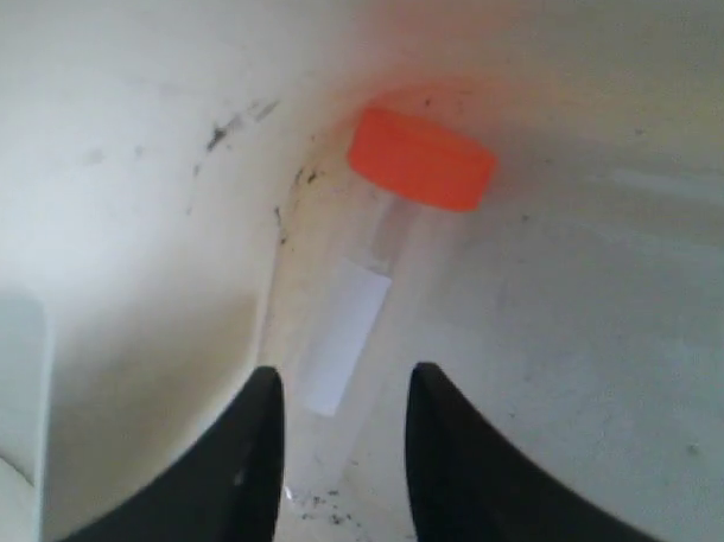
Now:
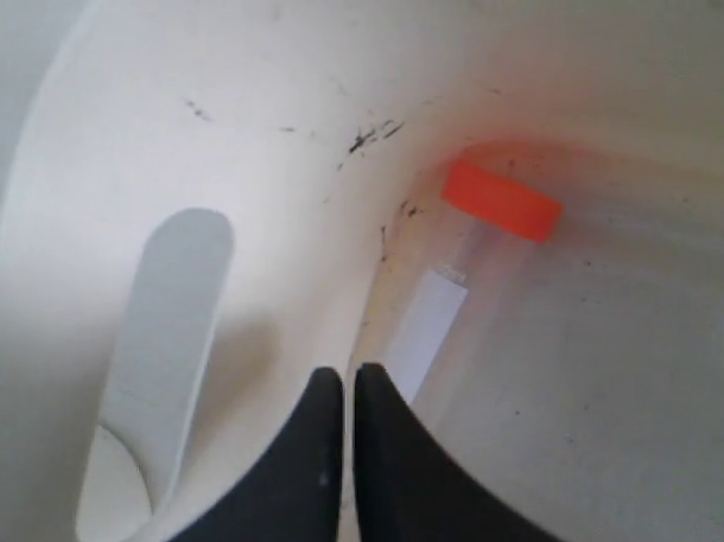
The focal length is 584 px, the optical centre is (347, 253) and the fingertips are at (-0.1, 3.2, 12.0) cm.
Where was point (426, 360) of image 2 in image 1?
[349, 363]
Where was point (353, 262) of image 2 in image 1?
[245, 260]
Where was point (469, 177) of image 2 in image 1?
[380, 139]
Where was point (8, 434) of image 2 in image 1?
out of view
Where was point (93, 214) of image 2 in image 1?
out of view
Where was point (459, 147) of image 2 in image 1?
[362, 101]
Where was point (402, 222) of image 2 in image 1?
[301, 192]
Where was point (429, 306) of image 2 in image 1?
[346, 298]
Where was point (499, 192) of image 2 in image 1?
[418, 157]
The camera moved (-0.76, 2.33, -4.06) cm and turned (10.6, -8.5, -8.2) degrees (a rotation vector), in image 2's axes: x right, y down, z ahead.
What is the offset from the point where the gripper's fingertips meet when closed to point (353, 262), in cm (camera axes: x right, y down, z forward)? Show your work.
Match in image 1: (245, 260)
Lens distortion: small
Without the rotation = (245, 260) rotated by (-10.6, 8.5, 8.2) degrees = (324, 360)
Shift in y = 360 - 262 = 98 px
Pixels from centre = 360 - 253 = 107 px
Depth = (focal length × move down - pixels from centre × move ahead) / shift = (584 × 2.33 - 107 × (-4.06)) / 98 = (1360.72 - (-434.42)) / 98 = 1795.14 / 98 = 18.3 cm
Right of the camera = (x - centre x) × depth / focal length = (353 - 347) × 18.3 / 584 = 0.2 cm
Down from the camera = (y - centre y) × depth / focal length = (262 - 253) × 18.3 / 584 = 0.3 cm
Offset = (right, down, depth) - fingertips = (0.2, 0.3, 18.3) - (-0.1, 3.2, 12.0) = (0.3, -2.9, 6.3) cm
Between the fingers? no
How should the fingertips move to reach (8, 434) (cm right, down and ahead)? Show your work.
Match in image 1: out of view, so can't triangulate
Depth by eye ≈ 10.3 cm
Right of the camera = (x - centre x) × depth / focal length = (8 - 347) × 10.3 / 584 = -6.0 cm
Down from the camera = (y - centre y) × depth / focal length = (434 - 253) × 10.3 / 584 = 3.2 cm
Offset = (right, down, depth) - fingertips = (-6.0, 3.2, 10.3) - (-0.1, 3.2, 12.0) = (-5.9, 0.0, -1.7) cm
Between the fingers? no
